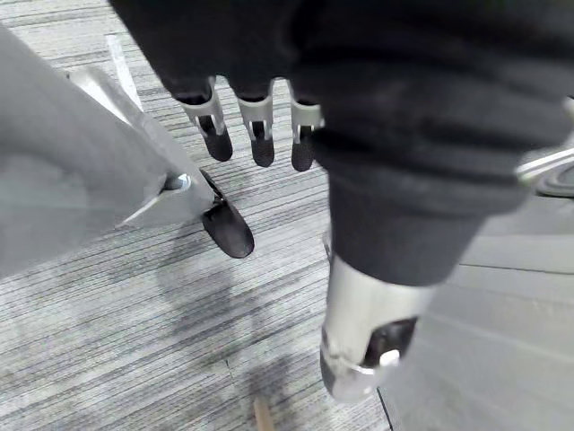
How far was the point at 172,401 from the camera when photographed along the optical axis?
48.6cm

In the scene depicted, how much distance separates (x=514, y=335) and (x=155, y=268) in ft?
1.680

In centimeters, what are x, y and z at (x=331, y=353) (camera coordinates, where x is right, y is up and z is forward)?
(1.3, -4.5, 9.5)

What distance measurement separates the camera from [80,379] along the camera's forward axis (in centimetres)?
45.3

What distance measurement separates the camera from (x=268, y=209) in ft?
1.843

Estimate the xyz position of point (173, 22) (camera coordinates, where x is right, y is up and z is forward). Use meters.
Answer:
(-0.025, 0.041, 0.056)

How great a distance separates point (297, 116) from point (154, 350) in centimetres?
51.7

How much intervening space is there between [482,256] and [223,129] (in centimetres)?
22.9

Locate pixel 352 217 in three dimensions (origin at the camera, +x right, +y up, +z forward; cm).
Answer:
(1.4, 0.1, 6.4)

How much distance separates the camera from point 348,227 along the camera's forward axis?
0.066 metres

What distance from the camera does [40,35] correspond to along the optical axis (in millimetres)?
463

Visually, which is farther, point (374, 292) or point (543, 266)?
point (543, 266)

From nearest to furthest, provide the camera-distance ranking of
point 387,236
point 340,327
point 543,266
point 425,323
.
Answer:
point 387,236
point 340,327
point 543,266
point 425,323

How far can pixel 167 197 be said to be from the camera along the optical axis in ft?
0.808

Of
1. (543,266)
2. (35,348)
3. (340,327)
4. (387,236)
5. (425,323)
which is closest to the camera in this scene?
(387,236)

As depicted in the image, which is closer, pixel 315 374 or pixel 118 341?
pixel 118 341

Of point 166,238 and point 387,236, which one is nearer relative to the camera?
point 387,236

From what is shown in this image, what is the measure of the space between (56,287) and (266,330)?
36.8 cm

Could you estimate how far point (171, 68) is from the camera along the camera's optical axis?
0.240 feet

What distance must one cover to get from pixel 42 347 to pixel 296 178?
53.4 cm

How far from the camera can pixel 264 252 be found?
552 mm

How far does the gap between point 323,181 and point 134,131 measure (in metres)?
0.447

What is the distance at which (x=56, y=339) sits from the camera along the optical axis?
1.471 feet
